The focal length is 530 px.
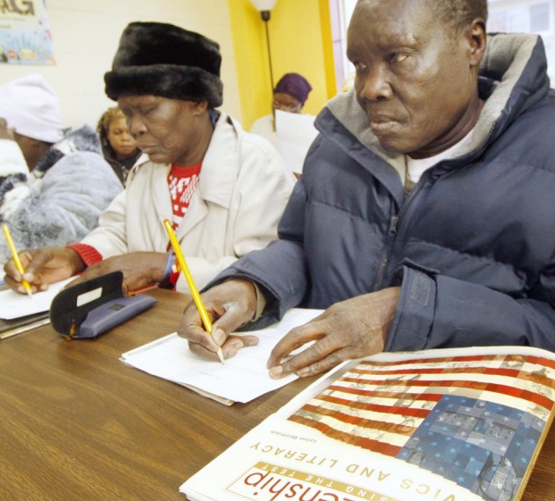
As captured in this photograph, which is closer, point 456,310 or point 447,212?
point 456,310

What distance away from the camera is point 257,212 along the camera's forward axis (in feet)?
4.89

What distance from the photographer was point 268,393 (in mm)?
641

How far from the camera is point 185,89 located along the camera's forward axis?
1.53 meters

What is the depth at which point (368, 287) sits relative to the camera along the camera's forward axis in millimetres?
1010

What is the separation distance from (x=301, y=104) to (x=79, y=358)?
134 inches

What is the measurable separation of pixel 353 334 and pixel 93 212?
1.40 meters

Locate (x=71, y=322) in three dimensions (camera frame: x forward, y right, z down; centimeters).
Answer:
(93, -36, 13)

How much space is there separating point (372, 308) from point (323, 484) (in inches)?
12.6

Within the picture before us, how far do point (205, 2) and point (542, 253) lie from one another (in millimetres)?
3360

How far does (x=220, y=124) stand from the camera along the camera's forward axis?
5.31ft

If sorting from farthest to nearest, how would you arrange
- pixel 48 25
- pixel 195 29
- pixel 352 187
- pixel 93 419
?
1. pixel 195 29
2. pixel 48 25
3. pixel 352 187
4. pixel 93 419

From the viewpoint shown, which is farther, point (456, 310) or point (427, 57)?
point (427, 57)

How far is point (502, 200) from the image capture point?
84 cm

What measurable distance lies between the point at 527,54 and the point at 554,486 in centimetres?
72

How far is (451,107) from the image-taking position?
0.91m

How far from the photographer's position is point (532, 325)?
729 millimetres

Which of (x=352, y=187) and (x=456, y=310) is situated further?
(x=352, y=187)

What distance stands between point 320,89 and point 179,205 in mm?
2855

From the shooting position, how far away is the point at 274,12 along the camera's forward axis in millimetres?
4133

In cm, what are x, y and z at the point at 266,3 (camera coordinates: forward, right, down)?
(383, -8, -179)

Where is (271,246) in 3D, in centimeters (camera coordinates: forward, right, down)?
(112, -1, -1)

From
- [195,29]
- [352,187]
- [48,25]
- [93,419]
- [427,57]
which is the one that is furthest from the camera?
[195,29]
